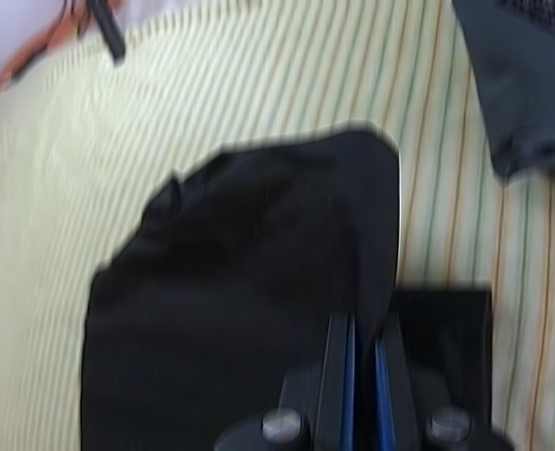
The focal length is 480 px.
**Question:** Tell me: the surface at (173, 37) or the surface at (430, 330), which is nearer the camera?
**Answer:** Looking at the surface at (173, 37) and the surface at (430, 330), what sits nearer the lens is the surface at (430, 330).

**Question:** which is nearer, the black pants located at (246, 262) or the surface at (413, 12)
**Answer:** In this photo, of the black pants located at (246, 262) and the surface at (413, 12), the one closer to the camera is the black pants located at (246, 262).

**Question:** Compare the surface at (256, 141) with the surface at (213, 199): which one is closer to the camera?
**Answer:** The surface at (256, 141) and the surface at (213, 199) differ in depth, and the closer of them is the surface at (213, 199).

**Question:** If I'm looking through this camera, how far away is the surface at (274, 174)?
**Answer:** The surface at (274, 174) is at a depth of 17.1 centimeters.

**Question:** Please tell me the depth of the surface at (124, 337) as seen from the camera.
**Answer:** The distance between the camera and the surface at (124, 337) comes out to 20.3 centimeters.

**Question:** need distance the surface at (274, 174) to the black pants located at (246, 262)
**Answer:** As the crow flies, the surface at (274, 174) to the black pants located at (246, 262) is 3.3 centimeters.

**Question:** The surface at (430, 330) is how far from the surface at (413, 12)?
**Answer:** distance from the surface at (413, 12) to the surface at (430, 330) is roughly 15.9 centimeters

